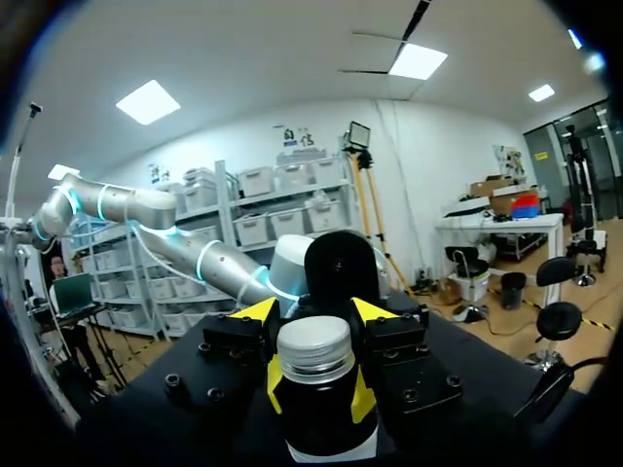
closer one? the surface at [302, 60] / the surface at [293, 151]
Answer:
The surface at [302, 60]
i need the depth for the surface at [469, 202]
[m] A rough figure will do.
Answer:
About 1.6 m
the surface at [267, 233] further than 4 m from cam
Answer yes or no.
Answer:
No
If I'm looking through this camera, how far away is the surface at [218, 104]? [m] A rough figure will do.
Answer:
About 1.9 m
Can you tell how far the surface at [403, 180] is from the camera? [m] A rough figure will do.
Answer:
About 2.2 m
How far does the camera sit from the surface at [376, 192]? [m] A rough figure will do.
Answer:
About 2.2 m
